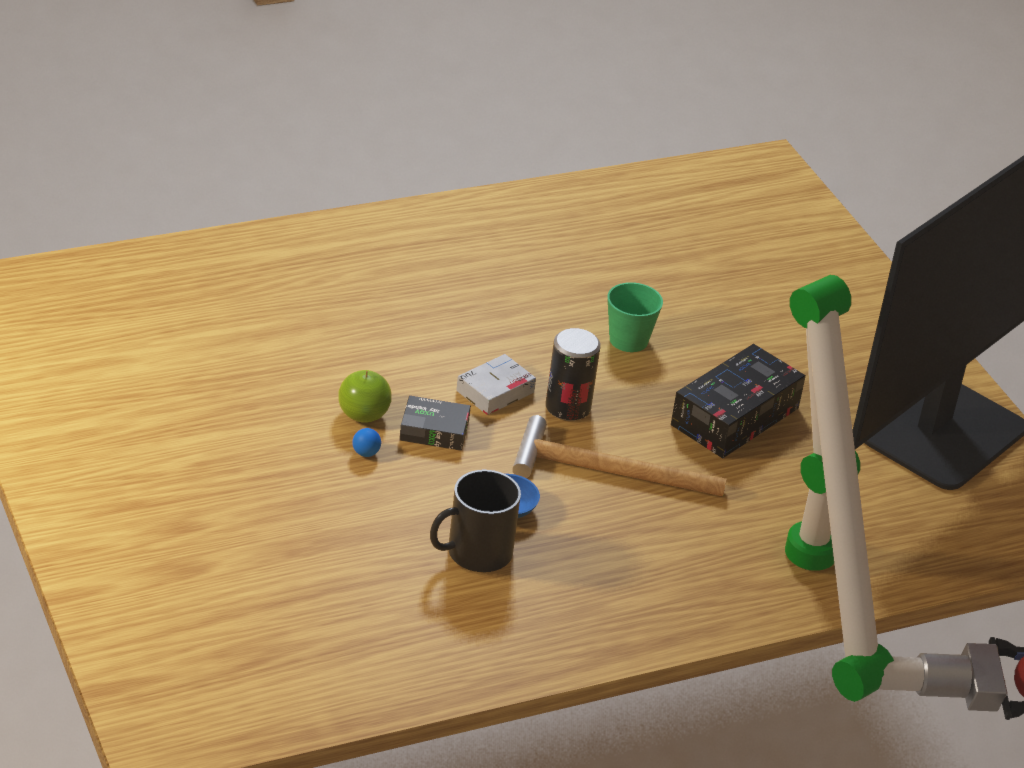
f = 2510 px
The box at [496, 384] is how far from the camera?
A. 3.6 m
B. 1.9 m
A
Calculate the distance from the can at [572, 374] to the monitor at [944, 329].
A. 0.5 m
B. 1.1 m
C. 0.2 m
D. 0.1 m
A
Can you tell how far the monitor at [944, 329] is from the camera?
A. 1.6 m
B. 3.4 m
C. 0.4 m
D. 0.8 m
B
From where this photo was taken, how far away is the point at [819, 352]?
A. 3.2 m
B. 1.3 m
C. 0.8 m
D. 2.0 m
A
